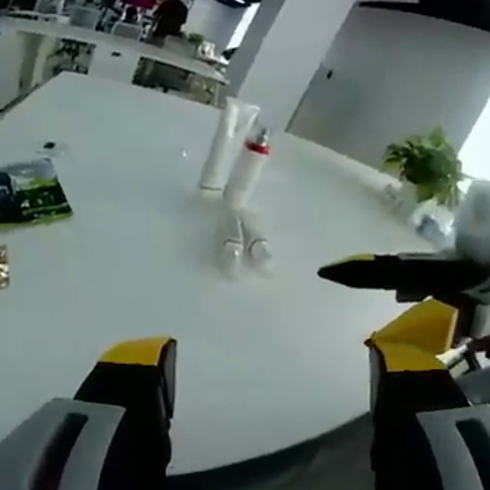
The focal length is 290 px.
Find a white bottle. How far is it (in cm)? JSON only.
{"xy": [254, 156], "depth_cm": 47.5}
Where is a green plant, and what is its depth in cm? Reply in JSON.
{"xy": [424, 160], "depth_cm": 103.2}
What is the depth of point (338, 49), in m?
3.378
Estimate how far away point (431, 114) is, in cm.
242.2
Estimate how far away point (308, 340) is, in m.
0.343
